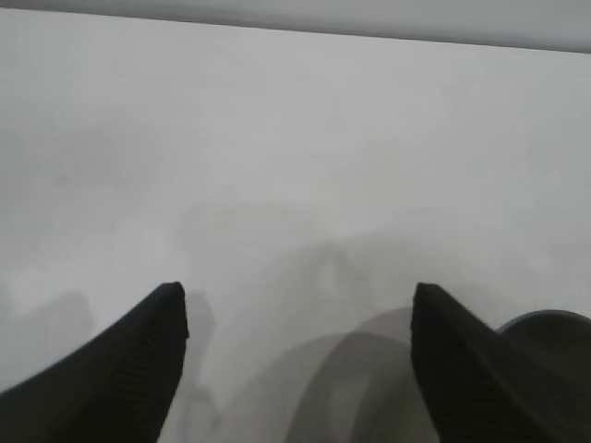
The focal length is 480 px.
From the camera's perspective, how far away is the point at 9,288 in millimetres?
209

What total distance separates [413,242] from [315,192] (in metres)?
0.09

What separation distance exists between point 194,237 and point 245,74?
4.65 inches

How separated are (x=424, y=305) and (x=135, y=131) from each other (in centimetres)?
20.1

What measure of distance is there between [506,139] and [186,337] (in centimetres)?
38.3

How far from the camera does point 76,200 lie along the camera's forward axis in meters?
0.23

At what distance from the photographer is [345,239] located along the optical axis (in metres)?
0.32

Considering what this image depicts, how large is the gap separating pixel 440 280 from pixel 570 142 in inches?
8.89

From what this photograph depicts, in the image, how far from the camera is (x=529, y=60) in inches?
19.29

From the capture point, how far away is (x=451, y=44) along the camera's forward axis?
1.462 feet

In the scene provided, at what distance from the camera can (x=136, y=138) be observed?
25.9 centimetres

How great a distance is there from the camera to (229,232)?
272mm

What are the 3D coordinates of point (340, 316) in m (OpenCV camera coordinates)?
(0.024, 0.066, 0.295)

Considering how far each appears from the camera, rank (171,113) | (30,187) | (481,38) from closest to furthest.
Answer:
(30,187), (171,113), (481,38)

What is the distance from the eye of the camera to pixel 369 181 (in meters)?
0.34

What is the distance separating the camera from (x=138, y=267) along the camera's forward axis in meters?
0.24

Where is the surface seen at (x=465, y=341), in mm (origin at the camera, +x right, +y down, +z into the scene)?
(31, 25, 91)

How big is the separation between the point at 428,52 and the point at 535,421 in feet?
1.33

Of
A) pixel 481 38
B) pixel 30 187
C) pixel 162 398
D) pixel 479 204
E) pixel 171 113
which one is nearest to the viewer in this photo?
pixel 162 398

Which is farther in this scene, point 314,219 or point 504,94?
point 504,94

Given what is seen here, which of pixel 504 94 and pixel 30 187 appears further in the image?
pixel 504 94

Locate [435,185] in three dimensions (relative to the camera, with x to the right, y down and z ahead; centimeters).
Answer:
(10.5, -1.9, 37.4)

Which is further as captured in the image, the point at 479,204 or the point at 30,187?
the point at 479,204
